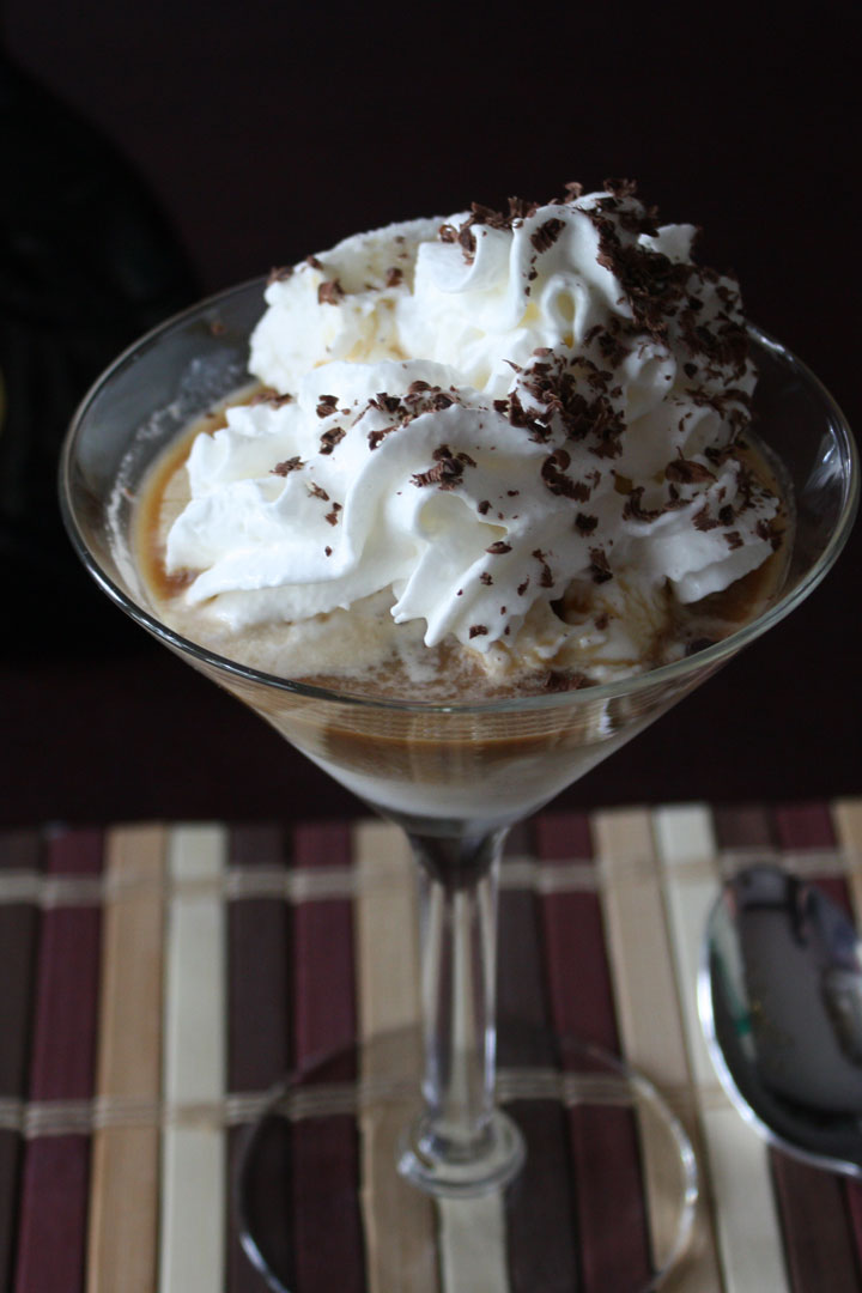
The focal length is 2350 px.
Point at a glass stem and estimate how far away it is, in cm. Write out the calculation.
Pixel: (459, 1013)
Opposite edges: (456, 837), (461, 1189)
Apparent size = √((461 - 456)² + (1189 - 837)²) = 352 px
True size ≈ 5.8 cm
Depth = focal length · true size / apparent size = 2350 · 5.8 / 352 = 38.7 cm
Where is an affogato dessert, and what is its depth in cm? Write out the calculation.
Pixel: (478, 475)
Opposite edges: (158, 611), (747, 357)
Apparent size = √((747 - 158)² + (611 - 357)²) = 641 px
True size ≈ 8.7 cm
Depth = focal length · true size / apparent size = 2350 · 8.7 / 641 = 31.9 cm
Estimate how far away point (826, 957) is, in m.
0.41
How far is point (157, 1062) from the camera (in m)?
0.40
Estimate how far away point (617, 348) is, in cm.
31.8
